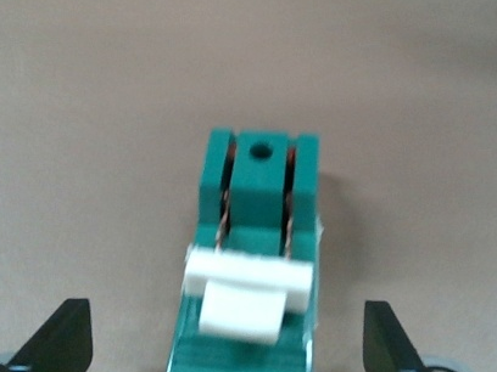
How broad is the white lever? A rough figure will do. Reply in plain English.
The true width of the white lever is 1 in.
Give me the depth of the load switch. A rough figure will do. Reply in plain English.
The load switch has a depth from the camera of 6 in.
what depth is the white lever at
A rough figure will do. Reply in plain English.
Along the camera's viewing axis, the white lever is 5 in out.
